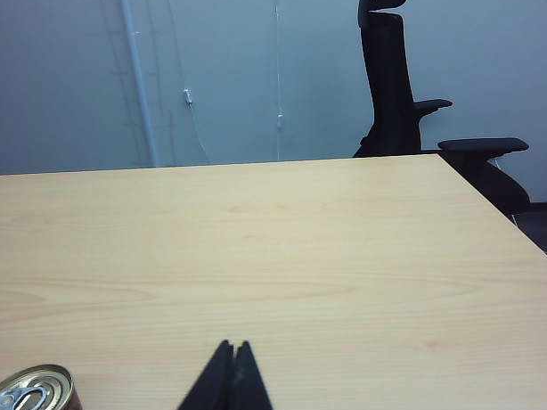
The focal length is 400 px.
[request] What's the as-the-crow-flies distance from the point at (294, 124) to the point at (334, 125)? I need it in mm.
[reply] approximately 199mm
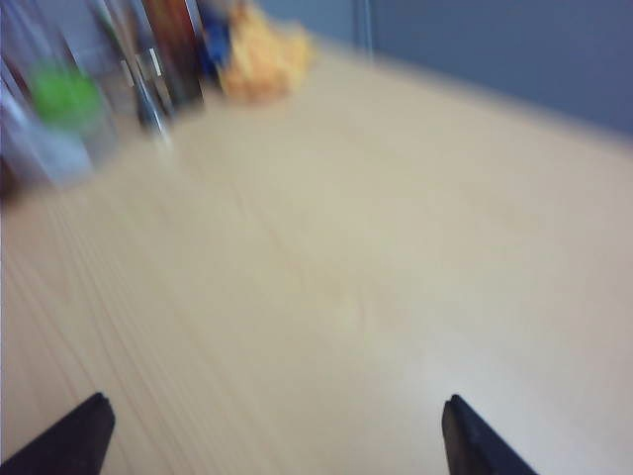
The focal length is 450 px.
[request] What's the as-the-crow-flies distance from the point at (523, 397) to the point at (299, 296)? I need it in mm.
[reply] approximately 195mm
